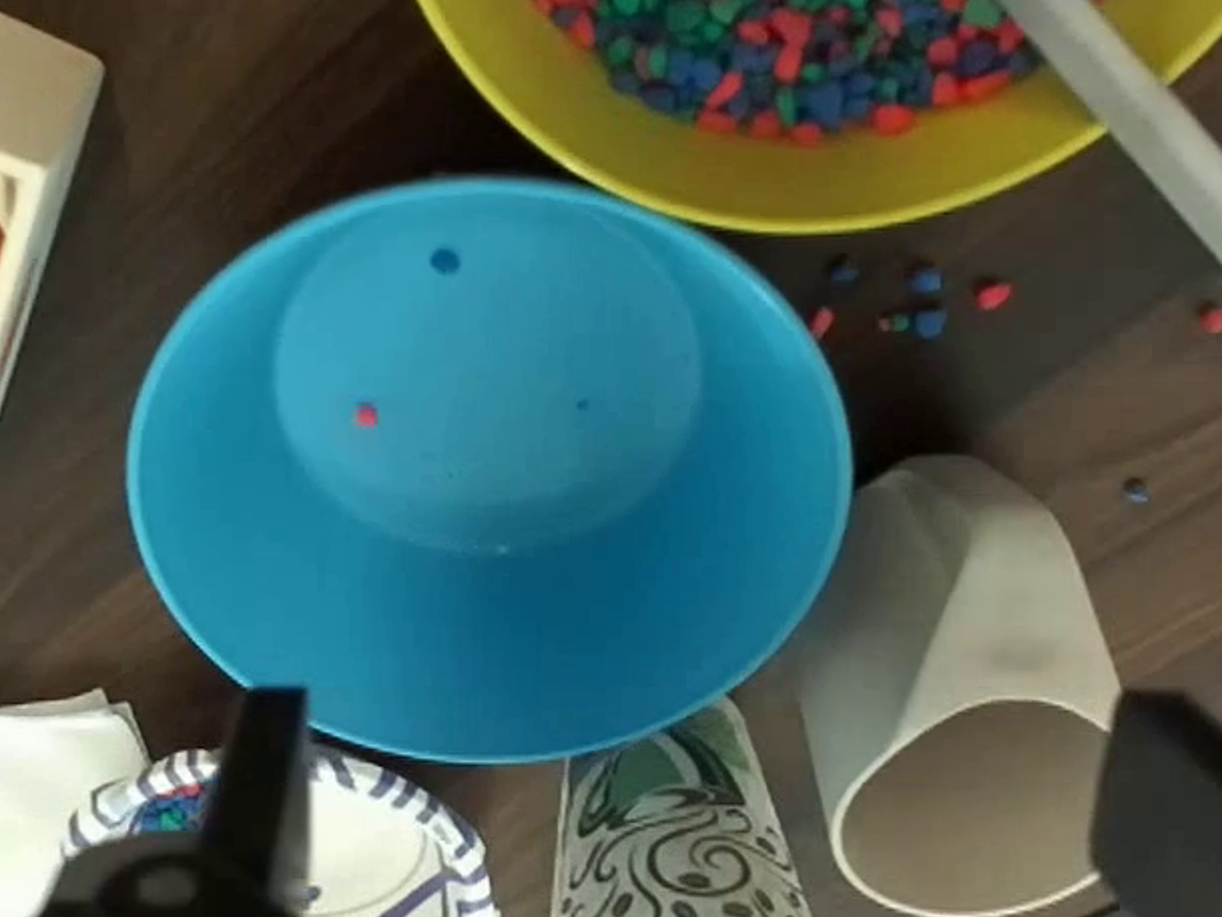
With the gripper fingers opening to 10 cm, is the blue bowl at (496, 637) too wide to fit between them?
yes

In the image, does the coffee cup appear up or down from the blue bowl at (496, 637)?
down

which direction does the beige pitcher need to be dragged to reach the blue bowl at (496, 637), right or left?
left

As the image shows it, is the coffee cup left or right of the beige pitcher?
left

The coffee cup remains still. In the picture, must the beige pitcher travel down or up to get to it?
down

